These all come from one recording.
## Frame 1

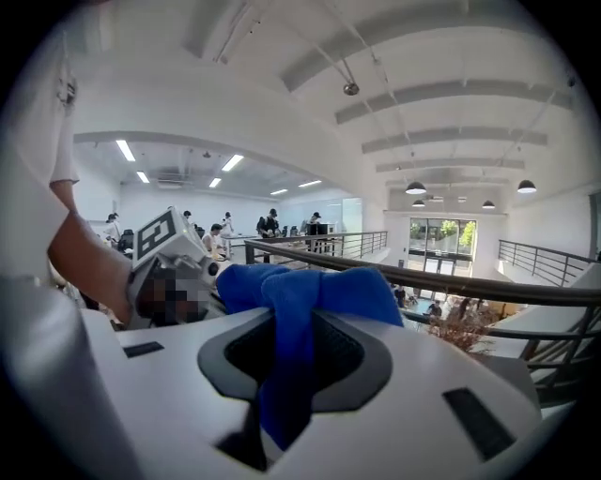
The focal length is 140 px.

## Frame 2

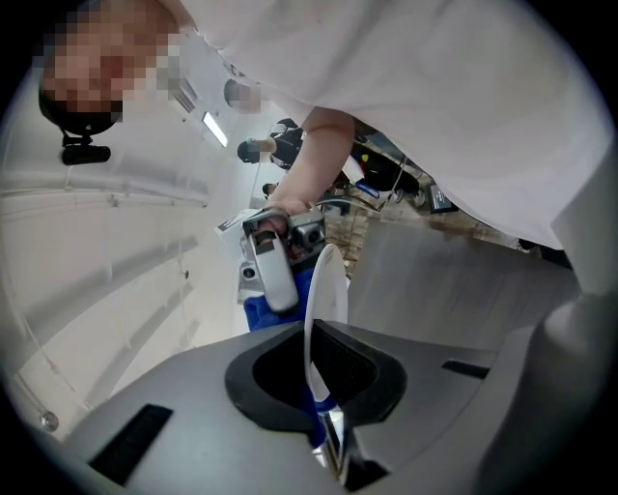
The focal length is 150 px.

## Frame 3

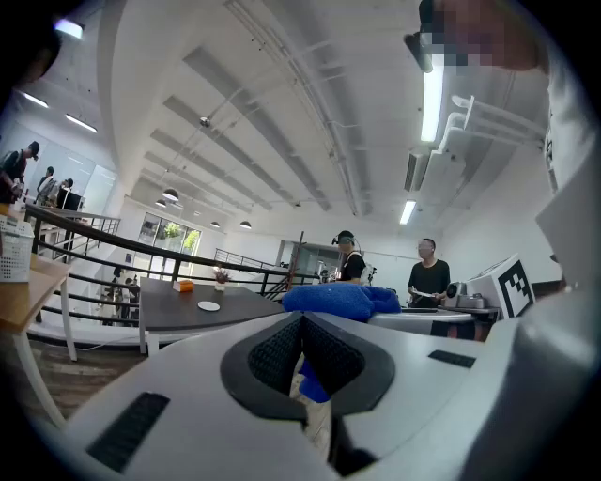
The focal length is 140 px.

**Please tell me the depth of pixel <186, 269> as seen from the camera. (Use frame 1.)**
The depth is 12 cm.

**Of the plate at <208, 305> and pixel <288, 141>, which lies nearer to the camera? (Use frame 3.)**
The plate at <208, 305> is closer.

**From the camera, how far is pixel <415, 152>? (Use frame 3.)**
I'd say 140 cm.

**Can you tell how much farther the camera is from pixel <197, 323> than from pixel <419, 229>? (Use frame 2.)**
349 cm farther.

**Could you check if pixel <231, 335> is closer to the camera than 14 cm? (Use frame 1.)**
Yes.

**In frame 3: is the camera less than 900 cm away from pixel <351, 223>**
Yes.

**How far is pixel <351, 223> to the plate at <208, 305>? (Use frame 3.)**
They're about 491 cm apart.

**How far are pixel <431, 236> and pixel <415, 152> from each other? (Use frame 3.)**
362 cm or so.

